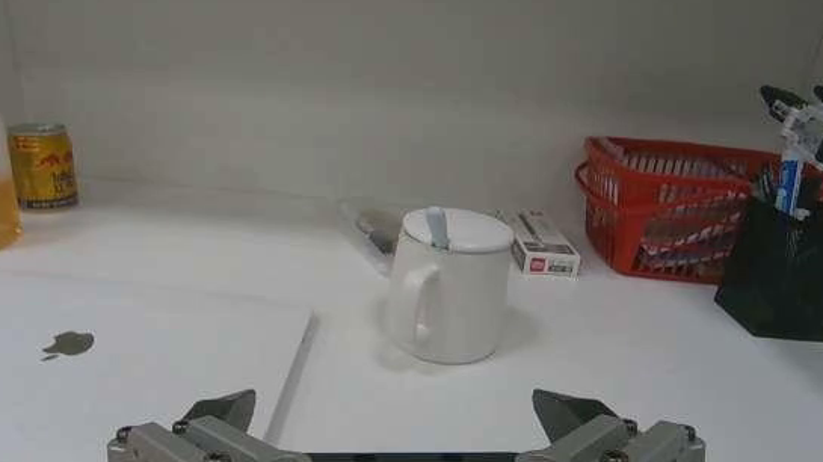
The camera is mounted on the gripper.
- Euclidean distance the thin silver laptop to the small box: 451 mm.
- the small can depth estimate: 645 mm.
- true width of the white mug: 88 mm.
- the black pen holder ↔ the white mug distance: 306 mm.
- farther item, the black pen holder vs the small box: The small box.
